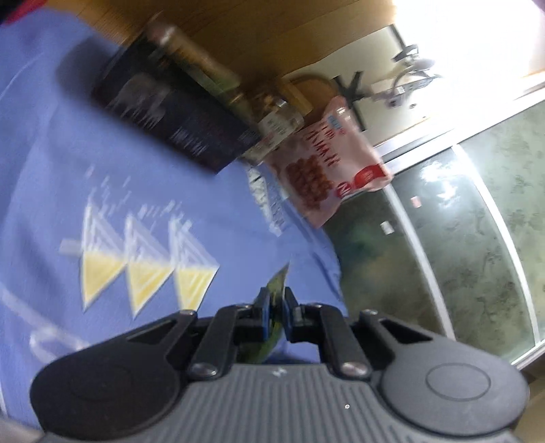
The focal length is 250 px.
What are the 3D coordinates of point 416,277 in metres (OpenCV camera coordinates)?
(0.379, 0.122, 0.624)

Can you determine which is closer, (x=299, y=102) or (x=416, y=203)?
(x=299, y=102)

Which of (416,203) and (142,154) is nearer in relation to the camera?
(142,154)

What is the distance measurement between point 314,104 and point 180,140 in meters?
0.341

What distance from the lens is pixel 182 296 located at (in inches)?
7.20

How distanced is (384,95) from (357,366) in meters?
0.574

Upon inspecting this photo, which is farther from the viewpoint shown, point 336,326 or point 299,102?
point 299,102

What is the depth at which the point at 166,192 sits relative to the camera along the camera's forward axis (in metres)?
0.217

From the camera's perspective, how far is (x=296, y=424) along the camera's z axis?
4.1 centimetres

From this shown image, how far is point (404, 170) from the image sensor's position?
68.6 centimetres

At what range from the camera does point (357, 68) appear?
0.437 m

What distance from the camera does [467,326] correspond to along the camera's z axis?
519 mm

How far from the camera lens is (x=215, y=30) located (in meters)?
0.286

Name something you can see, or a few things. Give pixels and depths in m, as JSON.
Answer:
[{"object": "pink snack bag", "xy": [327, 160], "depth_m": 0.514}]

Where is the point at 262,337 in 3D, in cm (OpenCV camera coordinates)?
(-0.6, 3.9, 8.9)

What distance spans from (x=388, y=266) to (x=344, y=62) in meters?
0.537

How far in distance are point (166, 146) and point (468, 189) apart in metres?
0.753

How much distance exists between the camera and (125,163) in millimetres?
181
